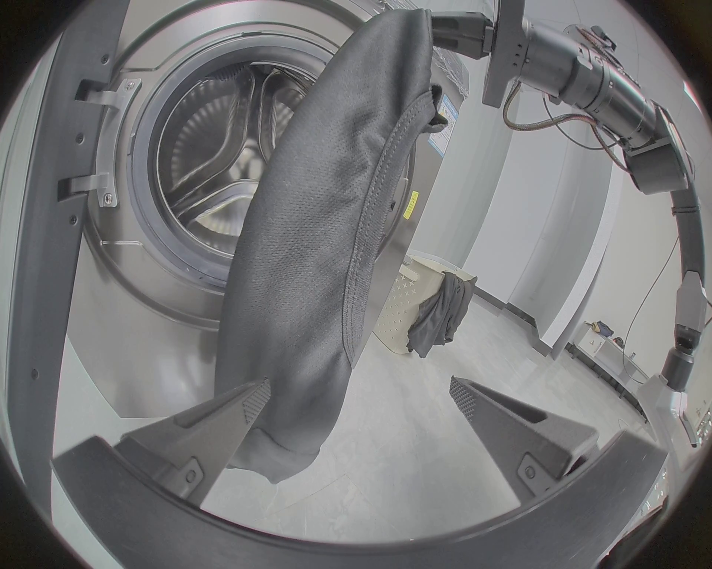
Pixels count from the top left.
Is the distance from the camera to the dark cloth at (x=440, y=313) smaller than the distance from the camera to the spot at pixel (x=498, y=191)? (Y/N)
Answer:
Y
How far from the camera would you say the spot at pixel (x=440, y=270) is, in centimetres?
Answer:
92.0 centimetres
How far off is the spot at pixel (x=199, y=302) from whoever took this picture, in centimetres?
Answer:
20.5 centimetres
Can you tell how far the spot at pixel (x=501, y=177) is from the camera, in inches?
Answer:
71.3 inches
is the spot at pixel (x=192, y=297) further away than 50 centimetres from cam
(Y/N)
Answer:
N
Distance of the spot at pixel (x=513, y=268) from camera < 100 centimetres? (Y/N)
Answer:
N
